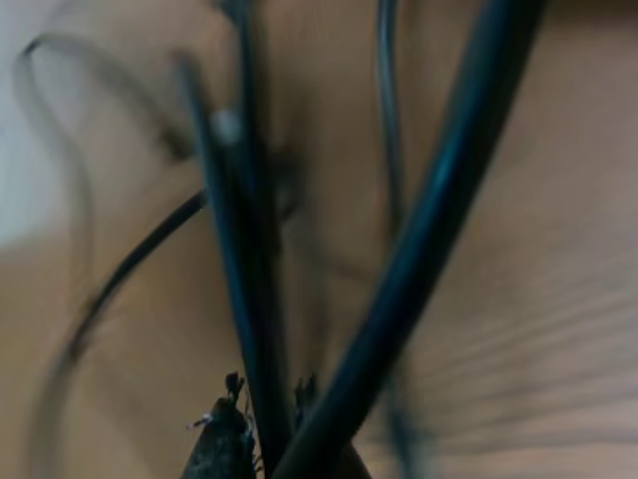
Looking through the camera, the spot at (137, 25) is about 25.4 centimeters away.
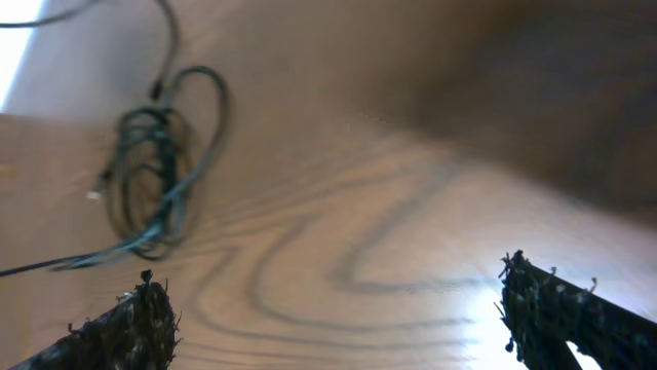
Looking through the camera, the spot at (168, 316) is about 9.6 centimeters away.
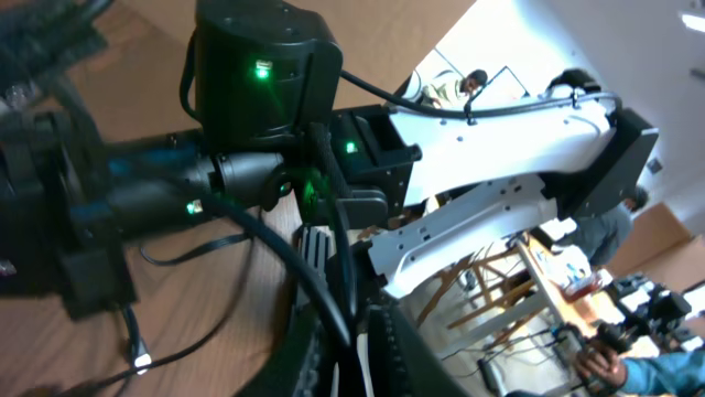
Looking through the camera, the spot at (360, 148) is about 22.7 centimeters away.
